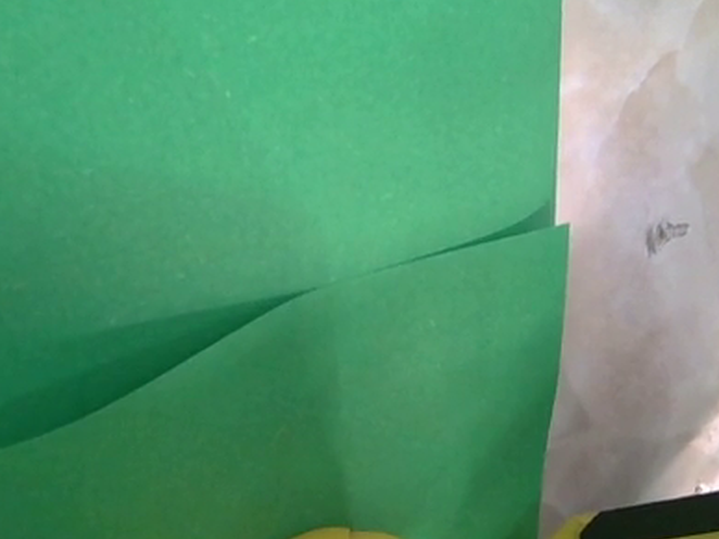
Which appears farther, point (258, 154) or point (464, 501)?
point (464, 501)

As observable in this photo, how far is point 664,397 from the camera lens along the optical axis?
14.6 centimetres

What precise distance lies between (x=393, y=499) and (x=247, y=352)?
0.107 feet

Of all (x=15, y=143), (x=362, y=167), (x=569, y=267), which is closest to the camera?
(x=15, y=143)

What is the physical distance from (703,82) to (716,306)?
0.158 feet

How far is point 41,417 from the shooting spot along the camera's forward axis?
66 mm

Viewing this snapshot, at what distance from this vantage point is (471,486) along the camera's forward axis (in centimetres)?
10.5

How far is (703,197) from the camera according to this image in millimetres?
141

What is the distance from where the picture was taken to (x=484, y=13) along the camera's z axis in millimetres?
93

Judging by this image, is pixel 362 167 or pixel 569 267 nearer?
pixel 362 167

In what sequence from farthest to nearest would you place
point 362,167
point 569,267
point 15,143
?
point 569,267, point 362,167, point 15,143

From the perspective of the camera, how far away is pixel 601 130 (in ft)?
0.377

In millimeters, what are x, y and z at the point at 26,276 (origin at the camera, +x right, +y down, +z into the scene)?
(-29, 1, 63)

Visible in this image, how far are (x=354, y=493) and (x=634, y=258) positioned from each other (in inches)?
2.70

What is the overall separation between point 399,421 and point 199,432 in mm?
29

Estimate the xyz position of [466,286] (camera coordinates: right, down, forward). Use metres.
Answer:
(0.014, 0.002, 0.098)

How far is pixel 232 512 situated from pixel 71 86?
47 mm

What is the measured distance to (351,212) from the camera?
0.085 meters

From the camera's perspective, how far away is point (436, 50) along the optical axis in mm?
89

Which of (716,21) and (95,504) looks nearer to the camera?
(95,504)

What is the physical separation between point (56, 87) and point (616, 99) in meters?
0.086

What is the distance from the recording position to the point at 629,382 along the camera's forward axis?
5.32 inches

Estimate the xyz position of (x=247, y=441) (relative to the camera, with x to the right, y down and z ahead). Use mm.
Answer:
(-12, 19, 79)
